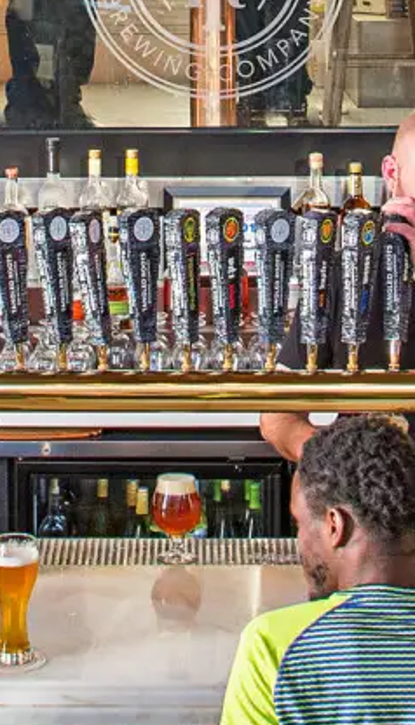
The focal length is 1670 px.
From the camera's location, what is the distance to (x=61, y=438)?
426 centimetres

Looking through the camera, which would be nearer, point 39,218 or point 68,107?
point 39,218

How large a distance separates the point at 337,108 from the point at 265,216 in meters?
2.44

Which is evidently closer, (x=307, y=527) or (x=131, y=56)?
(x=307, y=527)

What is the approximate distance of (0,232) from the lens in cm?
257

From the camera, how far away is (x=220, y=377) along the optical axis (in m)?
2.58

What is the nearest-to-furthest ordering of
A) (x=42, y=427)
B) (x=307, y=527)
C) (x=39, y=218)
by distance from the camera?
(x=307, y=527) → (x=39, y=218) → (x=42, y=427)

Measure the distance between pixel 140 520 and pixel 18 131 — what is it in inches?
50.0

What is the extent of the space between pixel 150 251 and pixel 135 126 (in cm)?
242

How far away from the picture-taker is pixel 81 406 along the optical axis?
8.42 feet

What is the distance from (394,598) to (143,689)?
0.47 meters

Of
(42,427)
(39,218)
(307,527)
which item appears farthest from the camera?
(42,427)

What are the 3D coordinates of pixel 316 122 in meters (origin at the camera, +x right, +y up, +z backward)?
(0.32, 0.71, -4.95)

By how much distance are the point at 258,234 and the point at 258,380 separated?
0.75 ft

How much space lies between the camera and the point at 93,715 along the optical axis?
2.22 m

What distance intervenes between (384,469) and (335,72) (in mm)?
3058

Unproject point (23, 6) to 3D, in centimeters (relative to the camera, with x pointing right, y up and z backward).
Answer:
(-54, 105, -489)

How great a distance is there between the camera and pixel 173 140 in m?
4.95

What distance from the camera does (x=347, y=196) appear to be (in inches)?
196

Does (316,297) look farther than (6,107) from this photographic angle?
No

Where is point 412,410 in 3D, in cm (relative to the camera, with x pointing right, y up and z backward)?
(32, -7, -261)

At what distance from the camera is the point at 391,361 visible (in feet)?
8.85

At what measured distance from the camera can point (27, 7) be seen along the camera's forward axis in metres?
4.89
